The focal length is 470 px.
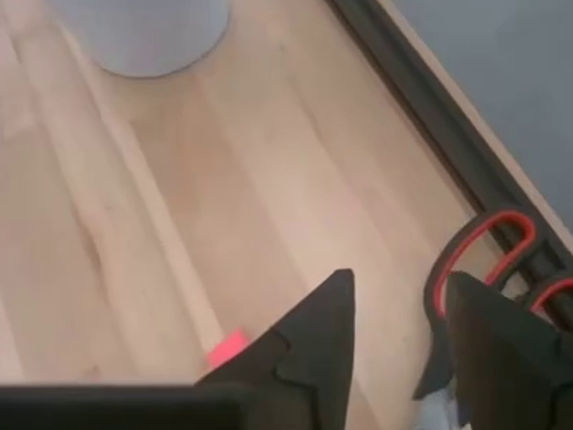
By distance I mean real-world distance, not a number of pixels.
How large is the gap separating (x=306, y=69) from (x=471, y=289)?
0.748 feet

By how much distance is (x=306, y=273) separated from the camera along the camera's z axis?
0.245 m

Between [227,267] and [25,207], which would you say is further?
[25,207]

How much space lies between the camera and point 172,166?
28.1 centimetres

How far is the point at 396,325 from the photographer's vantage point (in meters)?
0.228

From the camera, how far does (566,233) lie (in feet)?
0.749

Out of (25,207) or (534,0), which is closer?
(25,207)

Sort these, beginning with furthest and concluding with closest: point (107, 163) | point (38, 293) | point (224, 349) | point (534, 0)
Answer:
point (534, 0) > point (107, 163) > point (38, 293) > point (224, 349)

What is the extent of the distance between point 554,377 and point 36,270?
10.61 inches

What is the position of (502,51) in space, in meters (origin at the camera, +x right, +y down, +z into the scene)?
(0.614, -0.467, 1.262)

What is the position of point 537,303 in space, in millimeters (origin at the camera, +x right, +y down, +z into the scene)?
(112, 40, 195)

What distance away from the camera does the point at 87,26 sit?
273mm

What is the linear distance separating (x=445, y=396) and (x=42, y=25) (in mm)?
338

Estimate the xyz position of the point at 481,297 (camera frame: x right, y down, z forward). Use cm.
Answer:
(3.8, 1.6, 8.7)

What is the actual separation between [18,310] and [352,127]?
20.3 cm

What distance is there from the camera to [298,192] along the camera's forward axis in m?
0.263

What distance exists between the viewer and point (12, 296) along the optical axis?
26.6 centimetres

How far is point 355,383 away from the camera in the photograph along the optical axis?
221mm

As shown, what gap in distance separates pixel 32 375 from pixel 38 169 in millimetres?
116

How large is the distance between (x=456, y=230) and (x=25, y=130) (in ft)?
0.854

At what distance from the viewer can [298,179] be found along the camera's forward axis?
26.6 centimetres

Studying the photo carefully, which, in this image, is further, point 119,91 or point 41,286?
point 119,91

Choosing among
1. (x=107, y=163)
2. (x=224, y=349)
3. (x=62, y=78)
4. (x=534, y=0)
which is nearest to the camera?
(x=224, y=349)
